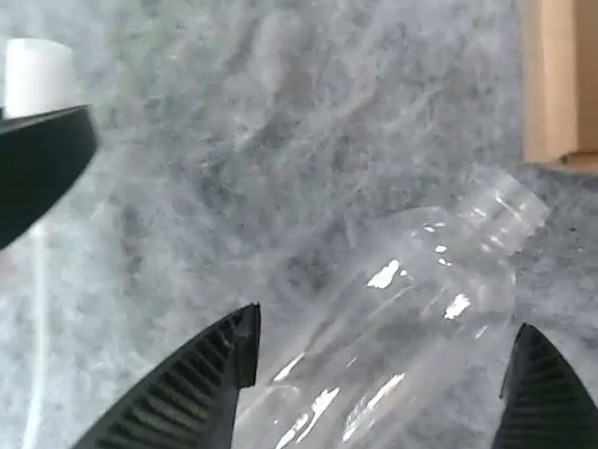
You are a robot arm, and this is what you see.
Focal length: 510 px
Is pixel x=330, y=262 set back farther from the camera than pixel x=116, y=323?
=> No
Work out how far pixel x=159, y=7 is from the camera's viewpoint.
=> The depth is 7.7 inches.
what depth is pixel x=384, y=99 at
=> About 6.8 inches.
Could you estimate how far pixel x=399, y=123 is from the camera?
=> About 6.7 inches from the camera.
So how far is pixel x=116, y=323 from pixel x=232, y=212?
=> Roughly 2.9 inches.
